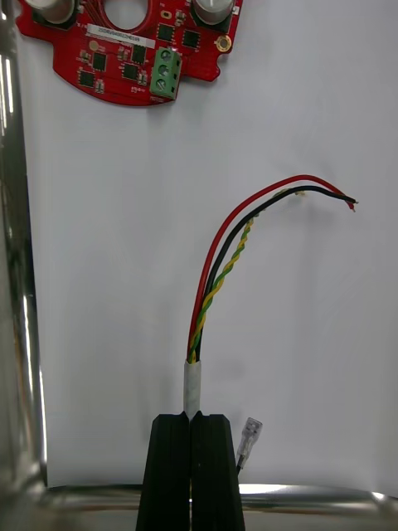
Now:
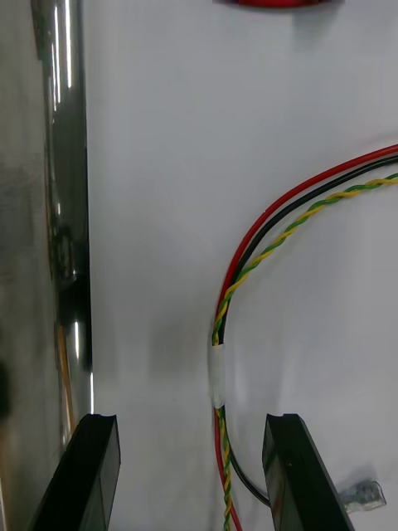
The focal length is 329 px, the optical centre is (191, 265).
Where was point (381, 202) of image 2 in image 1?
[212, 213]
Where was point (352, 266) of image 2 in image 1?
[202, 254]
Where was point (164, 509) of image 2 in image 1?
[98, 442]
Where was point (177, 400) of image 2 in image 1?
[100, 354]
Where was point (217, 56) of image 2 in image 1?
[105, 130]
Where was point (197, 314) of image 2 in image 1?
[108, 291]
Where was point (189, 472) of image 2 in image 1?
[113, 410]
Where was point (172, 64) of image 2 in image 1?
[79, 135]
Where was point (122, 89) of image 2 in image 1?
[48, 150]
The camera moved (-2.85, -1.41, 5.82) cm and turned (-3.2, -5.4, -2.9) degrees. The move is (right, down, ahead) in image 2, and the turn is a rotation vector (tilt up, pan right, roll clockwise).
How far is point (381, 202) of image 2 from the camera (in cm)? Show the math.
In image 1: (212, 213)
Lens distortion: small
Without the rotation = (212, 213) rotated by (3.2, 5.4, 2.9) degrees = (247, 195)
Disparity in x = 247 - 381 = -134 px
Pixels from centre = 247 - 191 = 56 px
Depth = (focal length * move right - pixels from centre * move ahead) / disparity = (329 * (-2.85) - 56 * 5.82) / (-134) = (-937.65 - 325.92) / (-134) = -1263.57 / (-134) = 9.4 cm
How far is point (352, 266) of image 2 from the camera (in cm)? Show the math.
In image 1: (202, 254)
Lens distortion: small
Without the rotation = (202, 254) rotated by (3.2, 5.4, 2.9) degrees = (234, 237)
Disparity in x = 234 - 352 = -118 px
Pixels from centre = 234 - 191 = 43 px
Depth = (focal length * move right - pixels from centre * move ahead) / disparity = (329 * (-2.85) - 43 * 5.82) / (-118) = (-937.65 - 250.26) / (-118) = -1187.91 / (-118) = 10.1 cm
